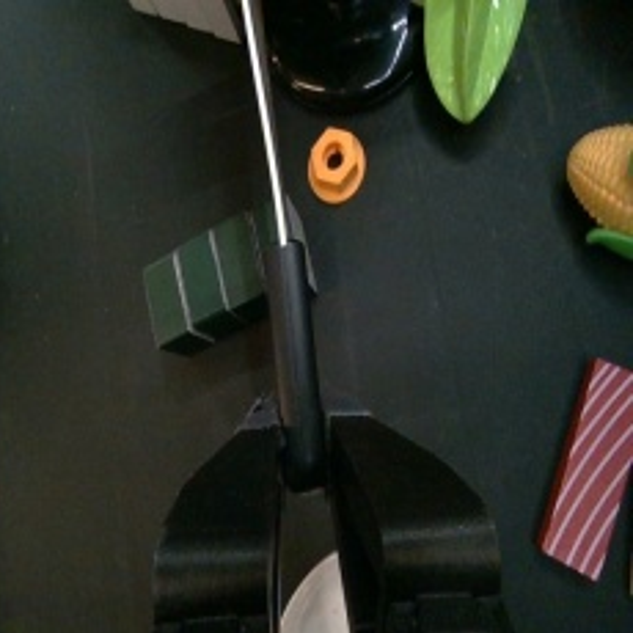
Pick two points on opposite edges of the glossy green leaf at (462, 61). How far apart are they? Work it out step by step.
True span ≈ 3.7 cm
Edge pixels: (427, 61), (507, 61)
Span in the image = 507 - 427 = 80 px
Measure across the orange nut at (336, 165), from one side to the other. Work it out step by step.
True span ≈ 3.1 cm
Edge pixels: (309, 165), (364, 165)
Span in the image = 364 - 309 = 55 px
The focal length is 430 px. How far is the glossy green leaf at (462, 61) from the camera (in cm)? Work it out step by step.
Depth = focal length × true span / span in the image = 430 × 3.7 / 80 = 19.9 cm
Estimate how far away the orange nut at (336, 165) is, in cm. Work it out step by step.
Depth = focal length × true span / span in the image = 430 × 3.1 / 55 = 24.2 cm
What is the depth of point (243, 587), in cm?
7.1
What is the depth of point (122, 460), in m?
0.263
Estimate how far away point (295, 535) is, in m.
0.233
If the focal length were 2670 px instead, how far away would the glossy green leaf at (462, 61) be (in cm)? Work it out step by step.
Depth = focal length × true span / span in the image = 2670 × 3.7 / 80 = 123.5 cm
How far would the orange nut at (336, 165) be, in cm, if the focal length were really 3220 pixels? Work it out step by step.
Depth = focal length × true span / span in the image = 3220 × 3.1 / 55 = 181.5 cm
